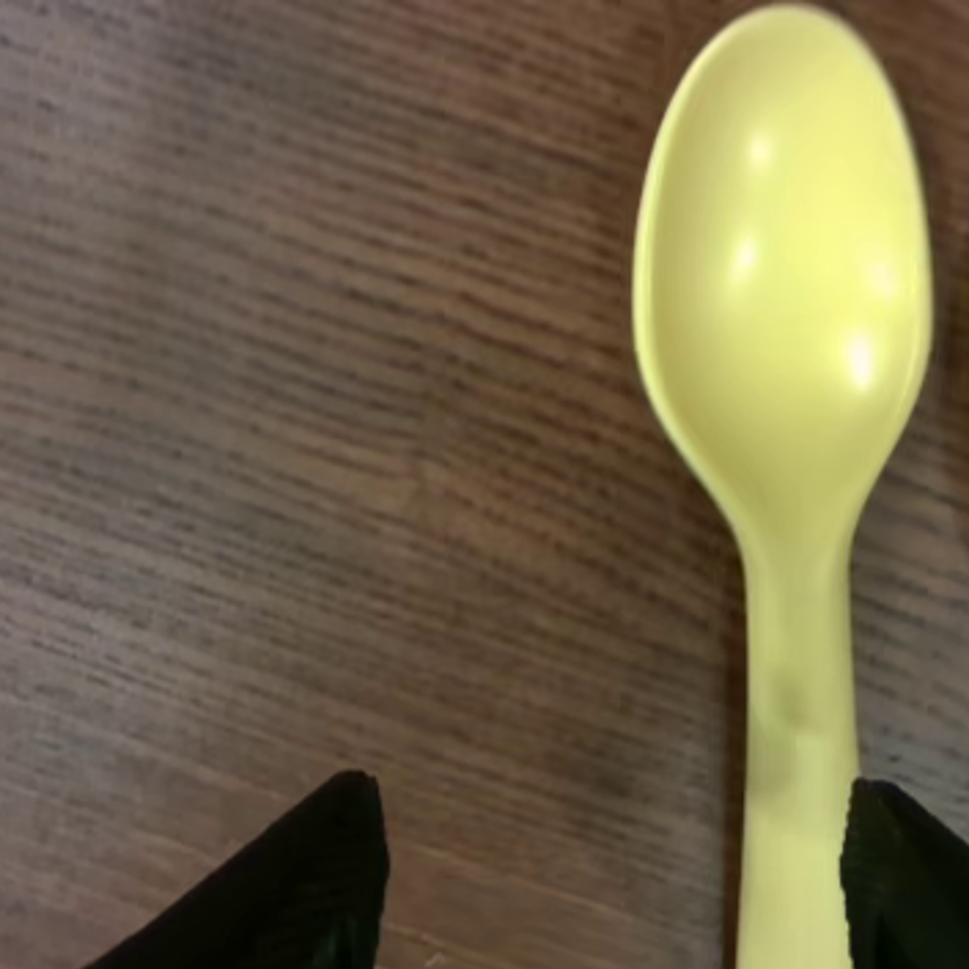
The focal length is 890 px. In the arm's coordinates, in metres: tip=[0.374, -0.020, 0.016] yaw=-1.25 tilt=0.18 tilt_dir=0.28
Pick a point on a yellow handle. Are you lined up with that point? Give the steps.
Yellow handle: at (789, 753)
Going straight down, the gripper lands at: (610, 696)
Error right in the picture ≈ 0.022 m
Error up in the picture ≈ -0.005 m
Picture right, in the arm's axes = (cos(yaw), sin(yaw)) = (cos(-1.25), sin(-1.25)) = (0.315, -0.949)
Picture up, in the arm's axes = (-sin(yaw), cos(yaw)) = (0.949, 0.315)
Move = error right · picture right + error up · picture up = 0.022 · (0.315, -0.949) + (-0.005) · (0.949, 0.315) = (0.002, -0.022) m
Goal = tip + move = (0.374, -0.020) + (0.002, -0.022) = (0.376, -0.042) m
Distance to move = √(0.002² + (-0.022)²) = 0.022 m
Lined up (within 0.02 m)? 0.022 ≥ 0.02, so no
